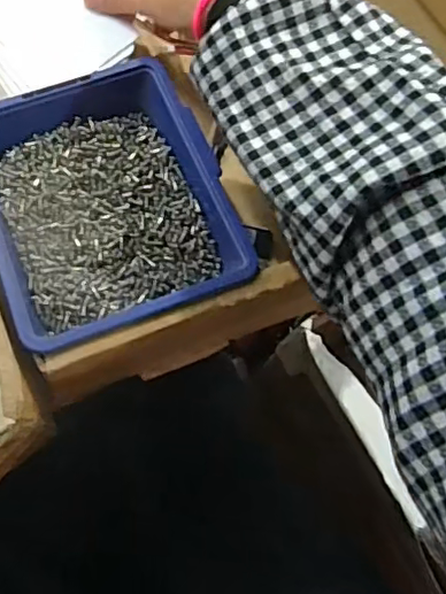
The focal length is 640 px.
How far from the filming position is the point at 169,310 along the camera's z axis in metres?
0.315

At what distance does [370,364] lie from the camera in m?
0.278

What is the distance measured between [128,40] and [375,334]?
0.776ft

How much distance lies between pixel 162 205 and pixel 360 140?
0.117m

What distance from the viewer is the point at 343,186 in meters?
0.264

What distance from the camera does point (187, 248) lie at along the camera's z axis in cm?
34.0

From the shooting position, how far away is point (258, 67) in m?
0.286

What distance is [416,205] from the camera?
0.263m

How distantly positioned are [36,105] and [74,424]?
1.009ft

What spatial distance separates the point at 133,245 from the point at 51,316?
6.0cm

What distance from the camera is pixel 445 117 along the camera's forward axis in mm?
259

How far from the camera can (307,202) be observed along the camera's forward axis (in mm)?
274

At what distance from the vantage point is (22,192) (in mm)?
335

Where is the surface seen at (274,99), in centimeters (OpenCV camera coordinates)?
(2.2, -9.0, 28.8)

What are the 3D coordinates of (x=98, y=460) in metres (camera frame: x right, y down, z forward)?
(-0.106, 0.132, 0.547)

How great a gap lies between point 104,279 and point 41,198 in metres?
0.058

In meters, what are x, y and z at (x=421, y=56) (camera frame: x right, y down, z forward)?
(0.082, -0.103, 0.280)
